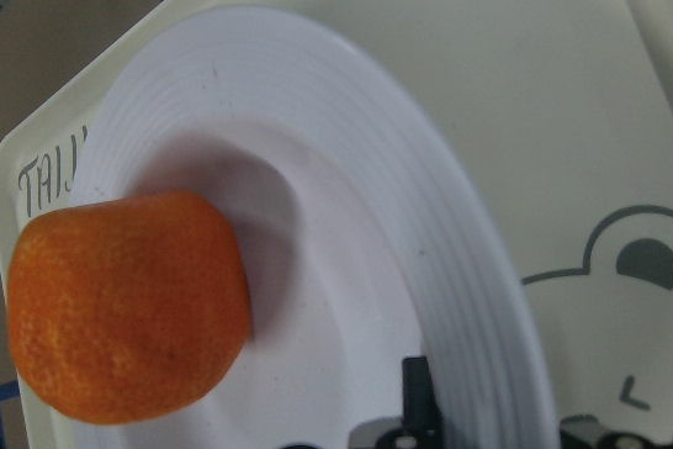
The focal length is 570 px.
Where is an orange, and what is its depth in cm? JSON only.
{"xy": [130, 320], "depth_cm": 15.3}
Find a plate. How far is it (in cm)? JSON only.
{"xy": [376, 262], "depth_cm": 17.0}
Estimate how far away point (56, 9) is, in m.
0.330
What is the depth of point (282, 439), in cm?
19.9
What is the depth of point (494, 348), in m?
0.119
